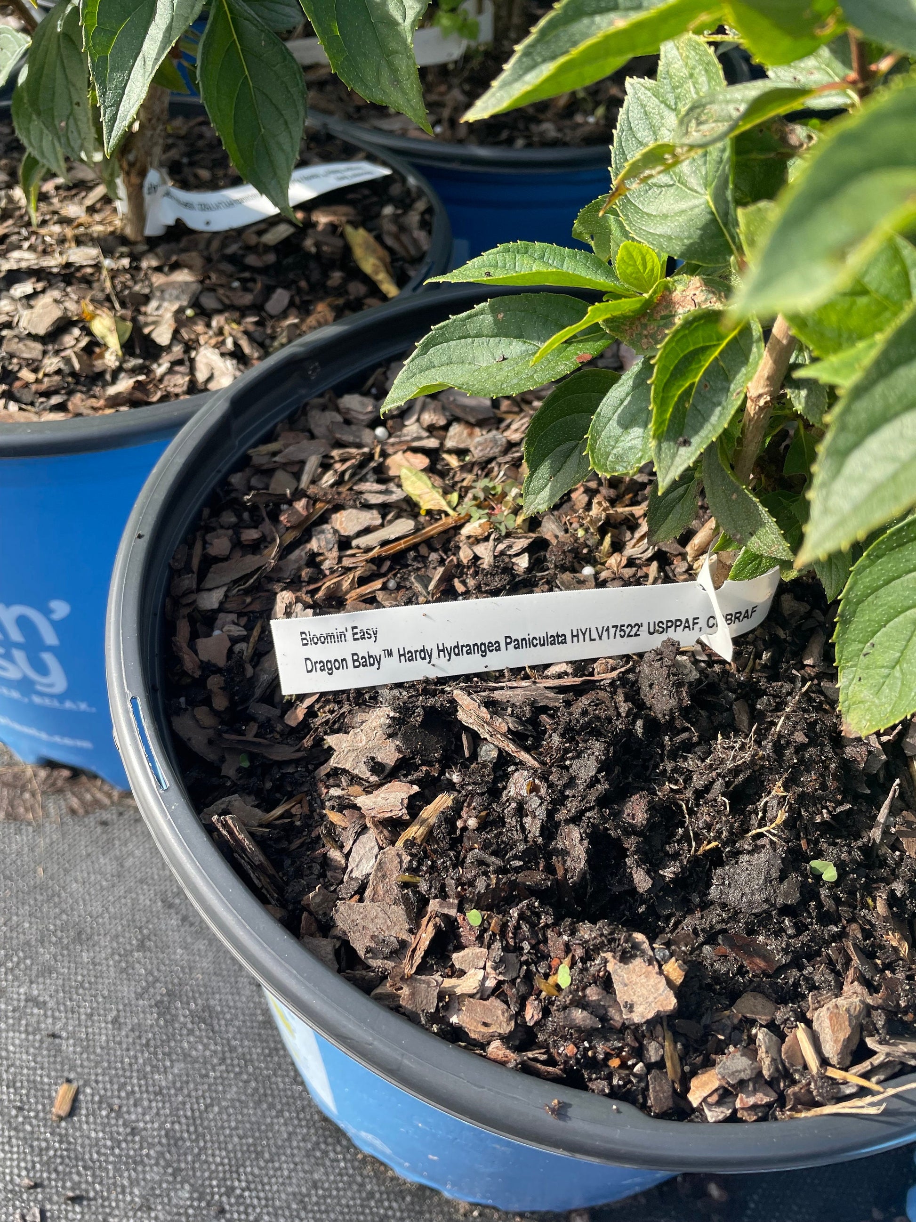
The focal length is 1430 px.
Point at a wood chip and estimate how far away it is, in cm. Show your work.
Pixel: (490, 727)
Endpoints: (452, 693), (539, 767)
Apparent size = sqrt((539 - 452)^2 + (767 - 693)^2) = 114 px
Actual size ≈ 3.1 cm
Distance = focal length * actual size / apparent size = 1430 * 3.1 / 114 = 38.9 cm
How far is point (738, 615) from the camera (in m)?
0.393
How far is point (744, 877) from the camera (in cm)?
36.7
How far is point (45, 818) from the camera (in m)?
0.540
